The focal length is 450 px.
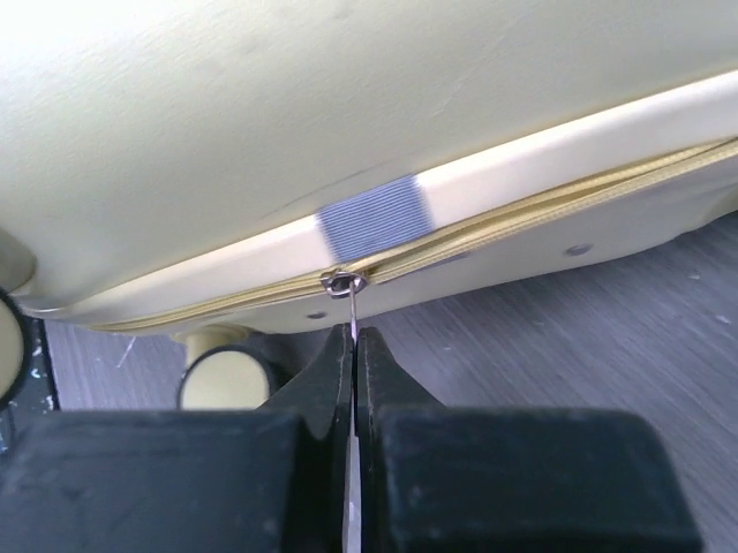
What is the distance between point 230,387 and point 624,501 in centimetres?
21.8

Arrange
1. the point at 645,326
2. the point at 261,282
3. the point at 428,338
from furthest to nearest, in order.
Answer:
the point at 428,338 → the point at 645,326 → the point at 261,282

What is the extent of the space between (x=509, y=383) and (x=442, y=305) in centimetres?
5.5

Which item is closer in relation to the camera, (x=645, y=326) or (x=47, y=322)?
(x=645, y=326)

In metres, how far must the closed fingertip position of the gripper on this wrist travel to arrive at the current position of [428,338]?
0.11

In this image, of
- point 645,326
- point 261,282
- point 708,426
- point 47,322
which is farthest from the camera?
point 47,322

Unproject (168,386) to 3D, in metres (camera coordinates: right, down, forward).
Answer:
(-0.135, 0.073, 0.314)

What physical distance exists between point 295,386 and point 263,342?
0.20 meters

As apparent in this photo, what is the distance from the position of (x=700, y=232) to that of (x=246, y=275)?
0.21 meters

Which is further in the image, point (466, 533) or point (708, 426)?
point (708, 426)

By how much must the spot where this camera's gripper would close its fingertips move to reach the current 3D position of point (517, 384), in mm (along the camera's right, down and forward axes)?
(78, 33, 72)

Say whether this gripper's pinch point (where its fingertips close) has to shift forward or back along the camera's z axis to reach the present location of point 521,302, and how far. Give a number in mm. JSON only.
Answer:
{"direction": "forward", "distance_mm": 85}

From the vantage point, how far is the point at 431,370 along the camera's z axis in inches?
9.52

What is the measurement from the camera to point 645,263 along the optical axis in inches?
8.52

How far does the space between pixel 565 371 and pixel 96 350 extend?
0.34m

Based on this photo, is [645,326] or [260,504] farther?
[645,326]

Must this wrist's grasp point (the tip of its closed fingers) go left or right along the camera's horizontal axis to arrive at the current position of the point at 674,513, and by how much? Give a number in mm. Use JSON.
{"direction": "right", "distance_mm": 23}

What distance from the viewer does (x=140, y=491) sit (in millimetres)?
31

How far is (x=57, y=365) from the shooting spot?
1.221 ft

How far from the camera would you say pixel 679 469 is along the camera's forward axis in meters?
0.18

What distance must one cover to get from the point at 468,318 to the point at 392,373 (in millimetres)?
152

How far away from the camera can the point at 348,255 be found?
0.443 ft

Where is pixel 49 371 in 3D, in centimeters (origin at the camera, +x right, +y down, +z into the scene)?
(-26.1, 7.5, 37.3)

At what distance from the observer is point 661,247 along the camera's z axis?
0.22 meters

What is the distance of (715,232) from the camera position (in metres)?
0.21

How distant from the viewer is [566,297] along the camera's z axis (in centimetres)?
22.6

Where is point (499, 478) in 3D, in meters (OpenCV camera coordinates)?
(0.010, 0.014, 0.031)
